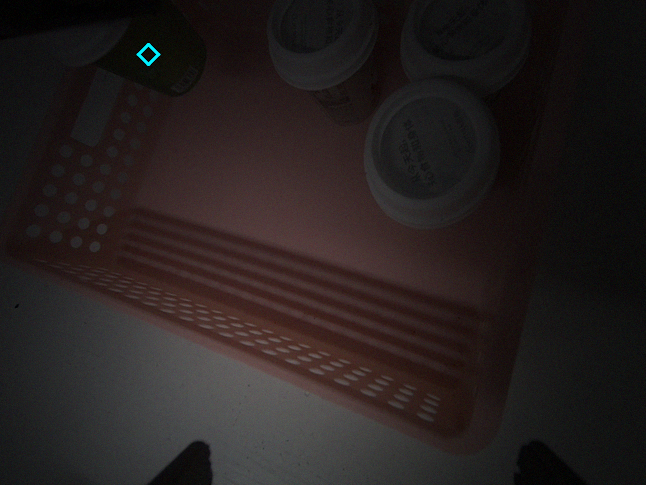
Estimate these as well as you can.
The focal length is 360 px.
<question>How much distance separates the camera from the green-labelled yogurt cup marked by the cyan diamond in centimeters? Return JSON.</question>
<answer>{"result_cm": 21.5}</answer>
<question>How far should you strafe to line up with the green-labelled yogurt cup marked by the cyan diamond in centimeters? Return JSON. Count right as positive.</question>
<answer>{"right_cm": -12.9}</answer>
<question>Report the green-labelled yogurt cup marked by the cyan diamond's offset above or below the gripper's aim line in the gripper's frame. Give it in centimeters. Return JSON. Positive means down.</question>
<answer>{"down_cm": -9.1}</answer>
